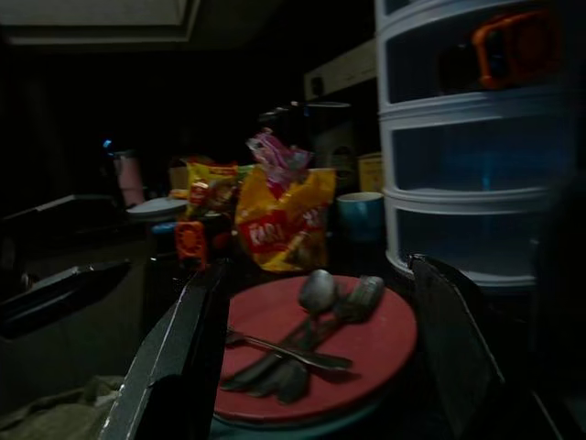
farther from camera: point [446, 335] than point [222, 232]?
nope
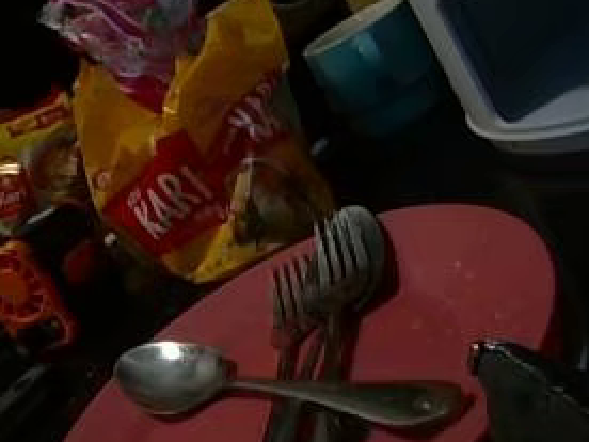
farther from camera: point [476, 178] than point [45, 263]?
nope
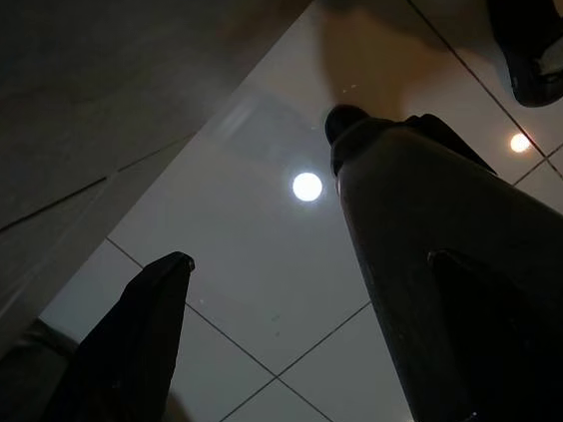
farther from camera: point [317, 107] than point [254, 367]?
nope
